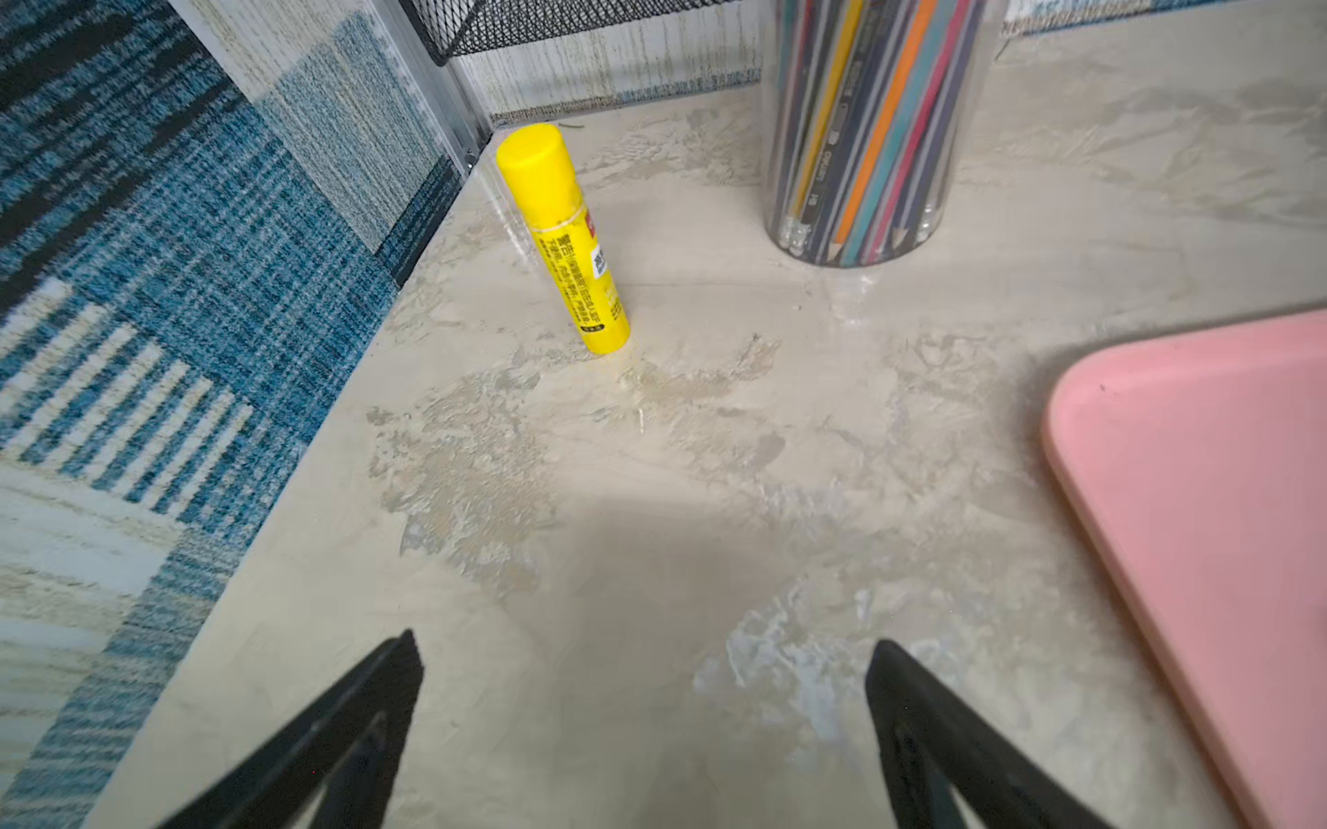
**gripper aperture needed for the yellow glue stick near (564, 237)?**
0.023m.

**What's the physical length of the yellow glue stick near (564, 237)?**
0.096m.

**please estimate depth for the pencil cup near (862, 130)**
0.173m.

